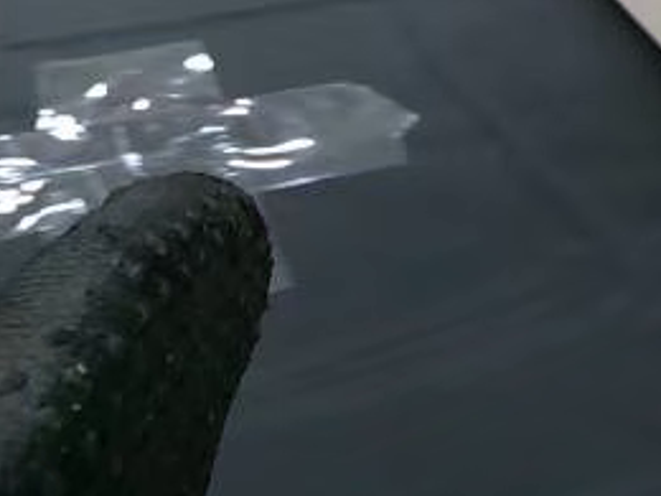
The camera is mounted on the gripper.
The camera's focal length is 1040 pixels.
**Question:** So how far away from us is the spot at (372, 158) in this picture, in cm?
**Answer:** 31.8 cm.

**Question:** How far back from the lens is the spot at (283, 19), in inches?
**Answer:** Around 15.9 in.

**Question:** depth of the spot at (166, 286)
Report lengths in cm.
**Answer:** I'd say 8.3 cm.

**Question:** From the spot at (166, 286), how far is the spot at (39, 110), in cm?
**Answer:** roughly 29.1 cm

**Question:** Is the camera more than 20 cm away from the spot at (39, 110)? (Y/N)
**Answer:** Y

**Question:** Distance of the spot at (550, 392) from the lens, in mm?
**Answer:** The camera is 233 mm from the spot at (550, 392).

